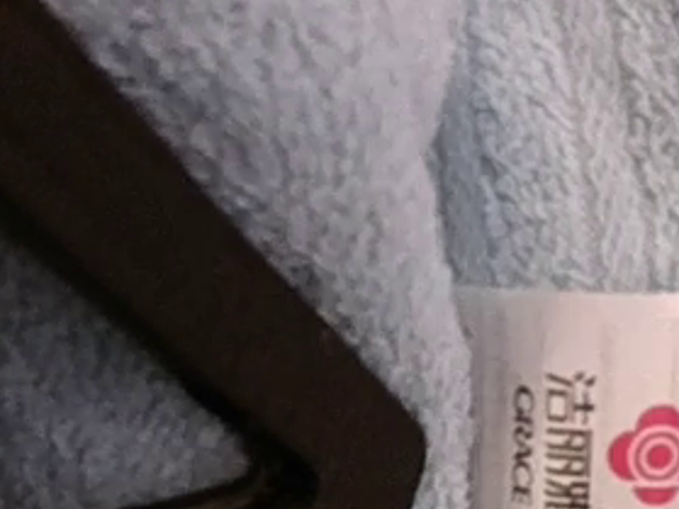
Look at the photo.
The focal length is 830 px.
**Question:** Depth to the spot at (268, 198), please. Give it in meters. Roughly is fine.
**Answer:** 0.06 meters.

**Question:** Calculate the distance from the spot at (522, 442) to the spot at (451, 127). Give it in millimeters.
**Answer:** 32 millimeters.

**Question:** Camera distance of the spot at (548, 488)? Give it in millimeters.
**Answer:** 81 millimeters.

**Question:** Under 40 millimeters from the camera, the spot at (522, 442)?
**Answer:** No.

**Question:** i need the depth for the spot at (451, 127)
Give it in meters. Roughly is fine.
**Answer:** 0.08 meters.

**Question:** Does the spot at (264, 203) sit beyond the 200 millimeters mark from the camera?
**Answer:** No.

